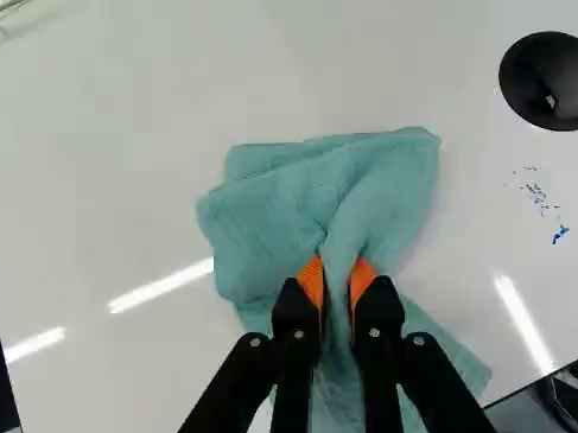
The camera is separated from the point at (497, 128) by 19.7 cm.
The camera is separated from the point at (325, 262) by 15.0 cm.
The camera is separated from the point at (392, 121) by 21.7 cm.
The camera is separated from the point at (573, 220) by 17.3 cm.
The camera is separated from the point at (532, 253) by 17.5 cm.
